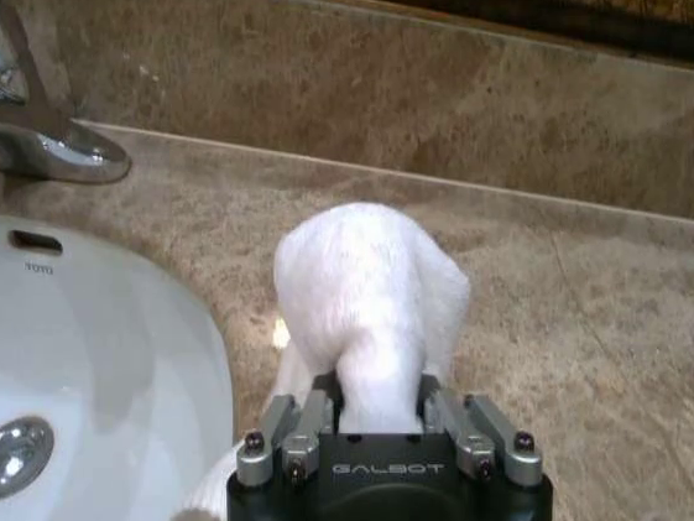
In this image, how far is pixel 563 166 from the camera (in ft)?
1.320

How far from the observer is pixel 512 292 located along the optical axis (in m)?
0.325

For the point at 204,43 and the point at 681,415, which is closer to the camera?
the point at 681,415

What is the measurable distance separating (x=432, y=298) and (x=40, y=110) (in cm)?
34.3

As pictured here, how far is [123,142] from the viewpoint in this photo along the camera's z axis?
39.9cm

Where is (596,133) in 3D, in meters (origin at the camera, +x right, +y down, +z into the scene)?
(0.246, -0.094, 0.385)

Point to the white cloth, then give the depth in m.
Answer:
[372, 301], 0.185 m

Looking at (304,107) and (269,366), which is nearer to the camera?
(269,366)

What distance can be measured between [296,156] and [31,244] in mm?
246

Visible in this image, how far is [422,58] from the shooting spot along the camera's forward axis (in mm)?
363

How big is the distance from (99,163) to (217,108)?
4.37 inches

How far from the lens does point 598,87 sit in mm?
366

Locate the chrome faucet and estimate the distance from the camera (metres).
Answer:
[10,114], 0.315 metres

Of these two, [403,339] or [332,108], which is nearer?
[403,339]

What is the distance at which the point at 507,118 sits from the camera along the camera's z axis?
15.08 inches

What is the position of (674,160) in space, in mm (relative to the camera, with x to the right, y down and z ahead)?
(331, -76, 393)

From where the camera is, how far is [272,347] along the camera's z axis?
0.887 feet

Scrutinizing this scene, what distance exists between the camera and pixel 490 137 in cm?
39.3

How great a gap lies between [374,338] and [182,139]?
1.051 feet
